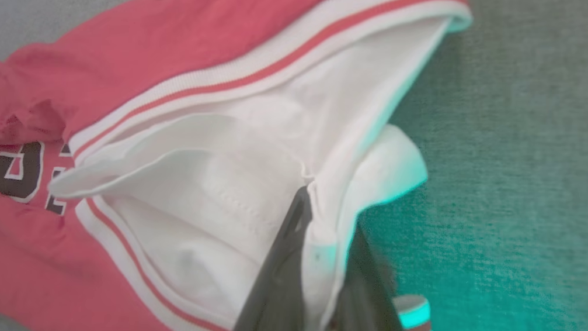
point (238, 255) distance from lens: 0.10 meters.
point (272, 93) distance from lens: 0.10 meters.
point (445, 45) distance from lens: 0.10 meters.
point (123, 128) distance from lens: 0.12 meters.
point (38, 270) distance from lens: 0.14 meters.
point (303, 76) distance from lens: 0.10 meters.
